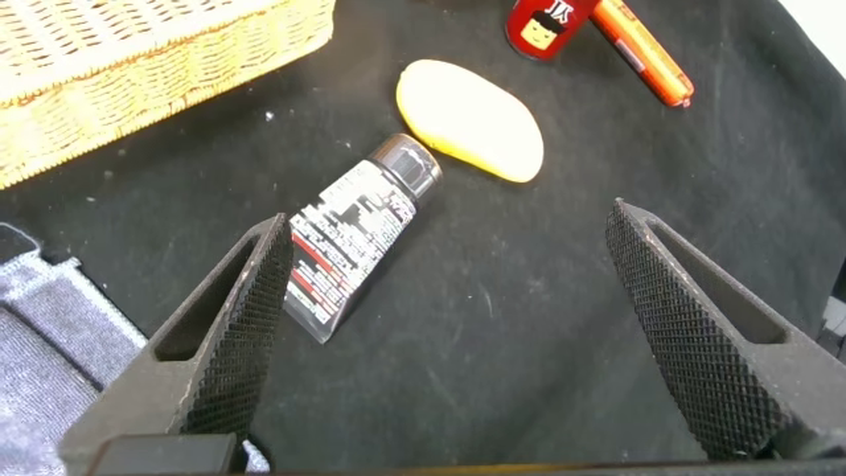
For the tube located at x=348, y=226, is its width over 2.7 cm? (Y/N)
Y
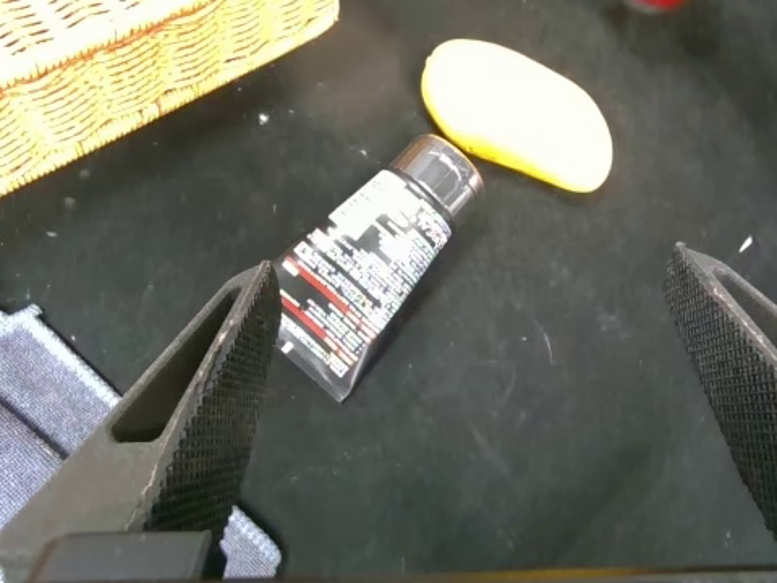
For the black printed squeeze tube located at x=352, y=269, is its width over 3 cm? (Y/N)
Y
